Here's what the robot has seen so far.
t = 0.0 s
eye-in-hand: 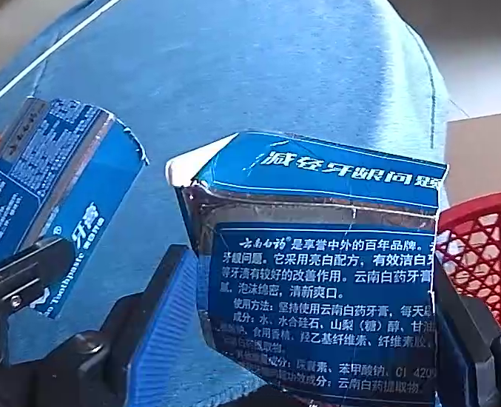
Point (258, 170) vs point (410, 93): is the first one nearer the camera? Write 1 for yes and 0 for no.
1

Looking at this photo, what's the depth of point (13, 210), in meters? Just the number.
0.175

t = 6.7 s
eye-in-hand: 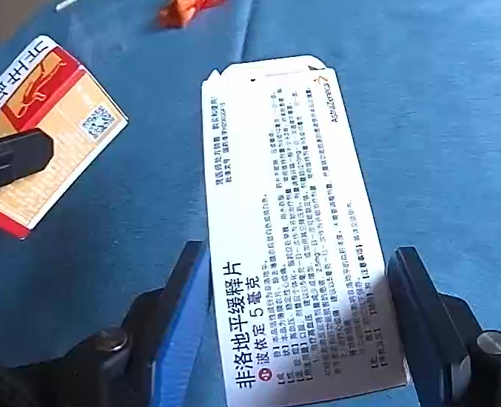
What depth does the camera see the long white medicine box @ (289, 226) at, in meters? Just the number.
0.124

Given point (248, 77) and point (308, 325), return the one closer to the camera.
point (308, 325)

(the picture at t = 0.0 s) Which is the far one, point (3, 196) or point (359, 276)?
point (3, 196)

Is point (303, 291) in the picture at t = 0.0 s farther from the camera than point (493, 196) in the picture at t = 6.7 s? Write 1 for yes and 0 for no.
0

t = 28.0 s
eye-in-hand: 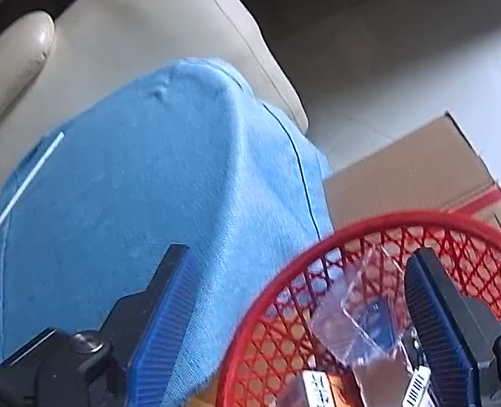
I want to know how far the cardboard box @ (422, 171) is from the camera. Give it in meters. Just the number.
0.486

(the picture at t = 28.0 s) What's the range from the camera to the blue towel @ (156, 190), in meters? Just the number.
0.473

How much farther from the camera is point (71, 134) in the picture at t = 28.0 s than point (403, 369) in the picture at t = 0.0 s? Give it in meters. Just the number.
0.761

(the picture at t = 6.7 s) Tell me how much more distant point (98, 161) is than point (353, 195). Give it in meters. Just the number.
0.200

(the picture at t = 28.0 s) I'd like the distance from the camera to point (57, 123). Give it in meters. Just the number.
0.950

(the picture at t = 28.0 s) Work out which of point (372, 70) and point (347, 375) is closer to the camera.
point (347, 375)

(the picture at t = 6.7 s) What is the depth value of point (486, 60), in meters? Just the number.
0.255

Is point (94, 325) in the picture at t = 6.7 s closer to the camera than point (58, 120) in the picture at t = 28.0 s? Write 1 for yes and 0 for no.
1

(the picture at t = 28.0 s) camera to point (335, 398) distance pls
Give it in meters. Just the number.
0.304

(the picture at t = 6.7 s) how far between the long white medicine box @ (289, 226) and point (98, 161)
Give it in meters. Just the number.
0.239

